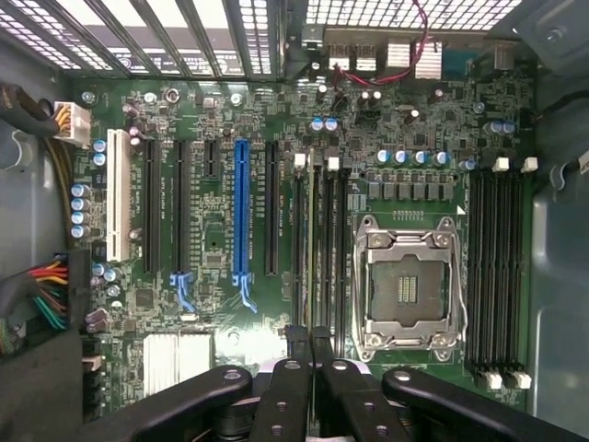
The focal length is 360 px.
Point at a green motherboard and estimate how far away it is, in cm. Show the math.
Position in the image: (340, 161)
Edges: (78, 244), (478, 239)
Span in the image = √((478 − 78)² + (244 − 239)²) = 400 px
True span ≈ 27.7 cm
Distance = focal length × true span ÷ span in the image = 360 × 27.7 ÷ 400 = 24.9 cm
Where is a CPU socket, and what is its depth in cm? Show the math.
Position in the image: (408, 303)
Edges: (409, 230), (409, 348)
Span in the image = 348 − 230 = 118 px
True span ≈ 8.3 cm
Distance = focal length × true span ÷ span in the image = 360 × 8.3 ÷ 118 = 25.3 cm
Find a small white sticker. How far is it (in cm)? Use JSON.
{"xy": [583, 160], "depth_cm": 21.7}
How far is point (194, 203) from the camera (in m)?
0.250
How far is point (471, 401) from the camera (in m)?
0.088
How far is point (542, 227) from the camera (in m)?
0.256
